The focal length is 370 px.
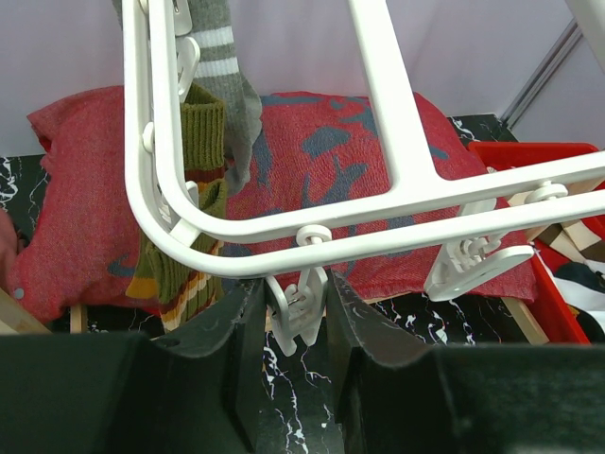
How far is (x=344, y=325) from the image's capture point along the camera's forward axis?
3.49 inches

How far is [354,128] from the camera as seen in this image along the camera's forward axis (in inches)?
19.34

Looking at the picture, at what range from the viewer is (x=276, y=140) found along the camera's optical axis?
1.486ft

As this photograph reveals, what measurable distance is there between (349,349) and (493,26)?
791 millimetres

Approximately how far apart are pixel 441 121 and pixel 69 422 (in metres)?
0.634

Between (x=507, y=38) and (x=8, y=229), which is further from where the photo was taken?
(x=507, y=38)

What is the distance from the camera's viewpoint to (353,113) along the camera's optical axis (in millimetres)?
521

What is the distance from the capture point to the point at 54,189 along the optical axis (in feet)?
1.351

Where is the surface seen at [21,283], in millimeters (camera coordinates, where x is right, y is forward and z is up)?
(-302, 390, -56)

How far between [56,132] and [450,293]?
1.890ft

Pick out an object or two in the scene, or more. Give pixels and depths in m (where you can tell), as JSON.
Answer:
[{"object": "large white plastic frame hanger", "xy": [397, 132]}, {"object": "small white plastic clip", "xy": [298, 307], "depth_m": 0.139}, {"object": "green ribbed sock", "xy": [189, 142], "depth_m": 0.212}]

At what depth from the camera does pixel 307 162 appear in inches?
17.38

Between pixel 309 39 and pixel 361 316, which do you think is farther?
pixel 309 39

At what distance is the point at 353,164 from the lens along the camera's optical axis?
1.494 ft

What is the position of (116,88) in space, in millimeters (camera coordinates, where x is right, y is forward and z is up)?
(-270, 527, 205)

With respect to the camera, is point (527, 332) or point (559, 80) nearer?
point (527, 332)

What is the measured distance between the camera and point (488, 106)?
2.779 ft
